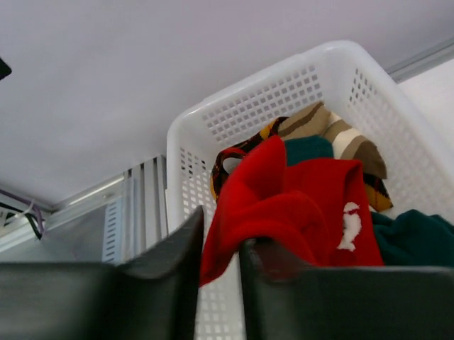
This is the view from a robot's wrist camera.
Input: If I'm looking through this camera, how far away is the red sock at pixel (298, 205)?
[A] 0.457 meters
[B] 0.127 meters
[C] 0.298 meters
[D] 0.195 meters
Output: B
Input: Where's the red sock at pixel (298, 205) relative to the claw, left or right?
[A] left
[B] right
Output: B
